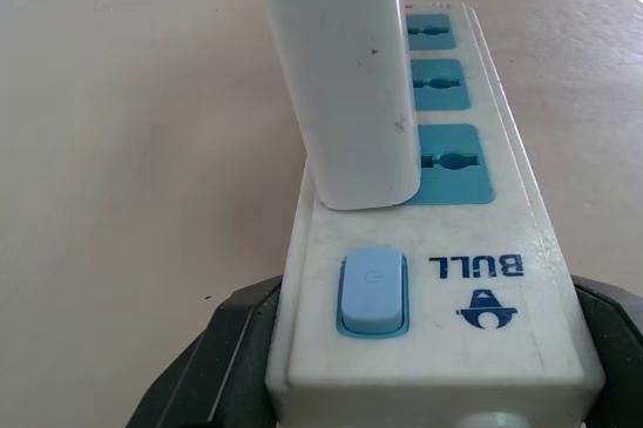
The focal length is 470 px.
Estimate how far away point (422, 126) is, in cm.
12.8
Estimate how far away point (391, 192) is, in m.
0.103
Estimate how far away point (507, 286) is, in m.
0.092
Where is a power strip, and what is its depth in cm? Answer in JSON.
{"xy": [488, 355], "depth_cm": 8.1}
